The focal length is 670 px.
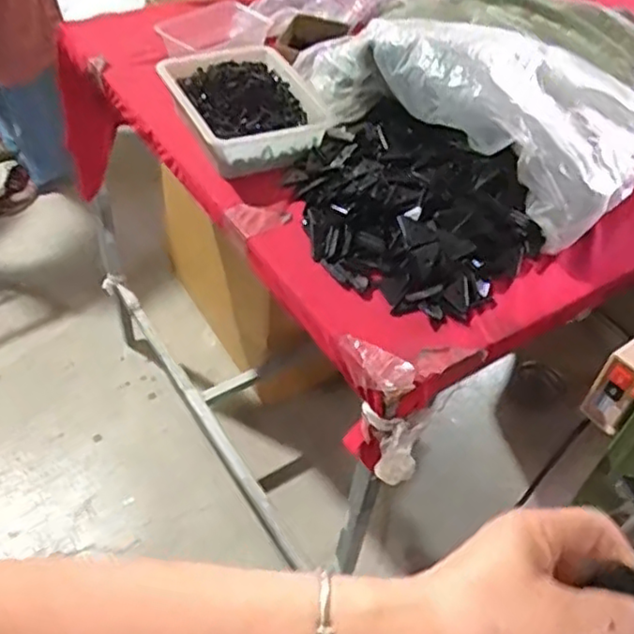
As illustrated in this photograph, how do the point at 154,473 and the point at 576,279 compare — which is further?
the point at 154,473

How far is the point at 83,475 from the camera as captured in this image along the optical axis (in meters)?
1.515

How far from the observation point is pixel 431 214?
2.669 feet

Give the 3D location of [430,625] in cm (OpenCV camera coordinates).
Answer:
(5.2, 14.2, 31.0)

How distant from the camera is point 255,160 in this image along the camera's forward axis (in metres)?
0.904

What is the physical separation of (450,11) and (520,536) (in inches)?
41.68

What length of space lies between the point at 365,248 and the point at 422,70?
0.253 m

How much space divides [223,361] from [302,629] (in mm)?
1558

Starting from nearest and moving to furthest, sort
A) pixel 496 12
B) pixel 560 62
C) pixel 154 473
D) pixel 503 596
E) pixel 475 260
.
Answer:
pixel 503 596, pixel 475 260, pixel 560 62, pixel 496 12, pixel 154 473

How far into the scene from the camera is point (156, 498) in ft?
4.918

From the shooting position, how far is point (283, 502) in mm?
1475

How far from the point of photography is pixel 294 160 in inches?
36.33

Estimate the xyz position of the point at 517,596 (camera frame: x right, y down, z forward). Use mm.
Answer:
(95, 133, 319)

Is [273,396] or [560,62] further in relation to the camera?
[273,396]

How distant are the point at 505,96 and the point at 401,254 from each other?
0.736ft

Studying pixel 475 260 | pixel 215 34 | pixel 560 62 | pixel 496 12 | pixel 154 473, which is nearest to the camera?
pixel 475 260

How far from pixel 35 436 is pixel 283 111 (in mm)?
989

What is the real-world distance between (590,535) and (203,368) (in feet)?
5.020

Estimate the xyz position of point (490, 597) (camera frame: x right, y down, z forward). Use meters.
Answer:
(0.082, 0.133, 0.318)

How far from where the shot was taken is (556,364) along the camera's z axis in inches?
70.47

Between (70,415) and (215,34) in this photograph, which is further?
(70,415)

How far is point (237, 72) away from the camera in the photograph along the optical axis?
3.449ft

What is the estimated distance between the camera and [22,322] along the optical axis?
175.7 centimetres
